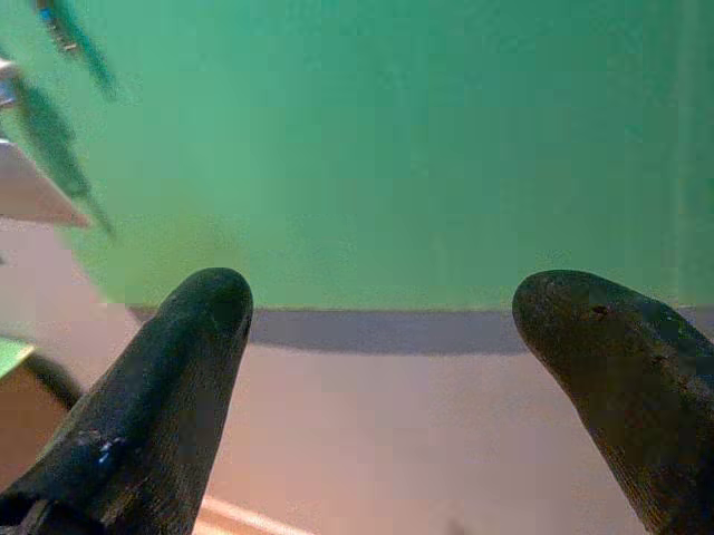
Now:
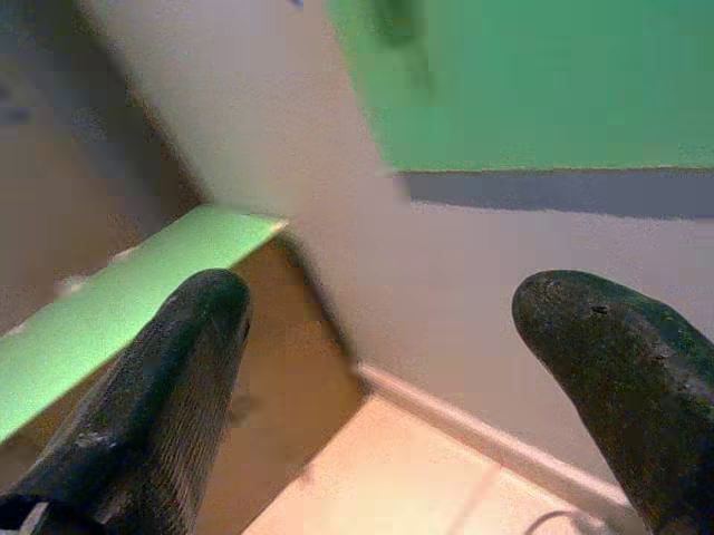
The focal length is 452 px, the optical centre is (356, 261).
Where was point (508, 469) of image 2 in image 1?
out of view
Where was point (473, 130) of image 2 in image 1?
[157, 265]
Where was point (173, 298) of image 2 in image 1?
on the gripper
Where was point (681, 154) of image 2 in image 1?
[295, 288]
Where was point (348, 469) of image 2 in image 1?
out of view
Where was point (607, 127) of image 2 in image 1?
[244, 266]
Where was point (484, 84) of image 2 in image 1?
[150, 228]
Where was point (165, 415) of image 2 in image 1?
on the gripper
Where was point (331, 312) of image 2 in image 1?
hidden
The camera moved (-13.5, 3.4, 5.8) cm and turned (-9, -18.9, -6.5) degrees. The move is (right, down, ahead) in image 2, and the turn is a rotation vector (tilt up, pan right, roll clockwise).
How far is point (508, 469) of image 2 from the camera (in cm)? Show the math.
Same point in image 1: out of view, so can't triangulate
Estimated depth ≈ 80.0 cm
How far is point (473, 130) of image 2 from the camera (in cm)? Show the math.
Same point in image 1: (157, 265)
Lens distortion: small
Without the rotation = (157, 265) rotated by (9, 18.9, 6.5) degrees = (321, 183)
Parallax in x = 321 − 473 = -152 px
Pixels from centre = 321 − 356 = -35 px
Depth = (focal length × move right − pixels from centre × move ahead) ÷ parallax = (452 × (-13.5) − (-35) × 5.8) ÷ (-152) = (-6102 − (-203)) ÷ (-152) = -5899 ÷ (-152) = 38.8 cm
